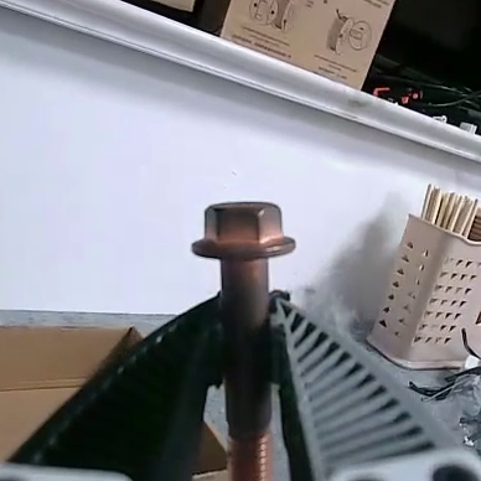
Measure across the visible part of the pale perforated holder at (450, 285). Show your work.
True size ~ 15.2 cm
Opposite edges: (422, 368), (466, 239)
Apparent size = sqrt((466 - 422)**2 + (368 - 239)**2) = 136 px
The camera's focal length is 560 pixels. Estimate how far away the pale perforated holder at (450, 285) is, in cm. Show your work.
Depth = focal length * true size / apparent size = 560 * 15.2 / 136 = 62.6 cm
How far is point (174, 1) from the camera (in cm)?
43.8
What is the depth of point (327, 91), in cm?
53.0
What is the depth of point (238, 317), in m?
0.119
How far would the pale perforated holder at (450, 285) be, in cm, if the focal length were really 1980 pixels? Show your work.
Depth = focal length * true size / apparent size = 1980 * 15.2 / 136 = 221.3 cm
